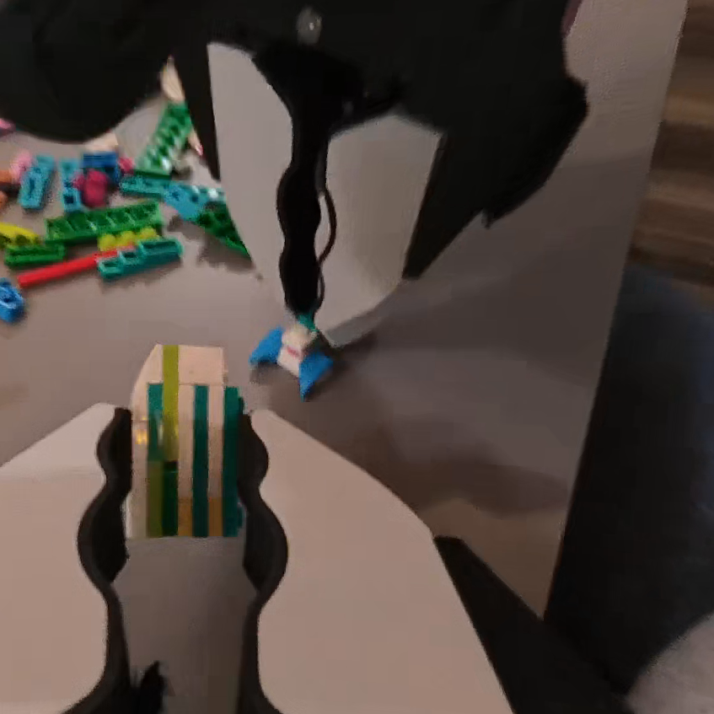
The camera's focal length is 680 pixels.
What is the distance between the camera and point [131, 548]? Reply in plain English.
The camera is separated from point [131, 548] by 0.185 metres.
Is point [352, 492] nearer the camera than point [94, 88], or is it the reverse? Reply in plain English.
For point [352, 492] versus point [94, 88], closer to the camera is point [94, 88].
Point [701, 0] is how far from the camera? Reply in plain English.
The z-distance from the camera to point [701, 0] is 2.019 metres.
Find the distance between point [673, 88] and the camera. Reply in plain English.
The estimated depth of point [673, 88] from the camera is 1.763 metres.
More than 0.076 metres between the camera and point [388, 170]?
Yes.
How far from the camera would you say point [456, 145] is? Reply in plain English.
Seen from the camera, point [456, 145] lies at a depth of 0.158 metres.
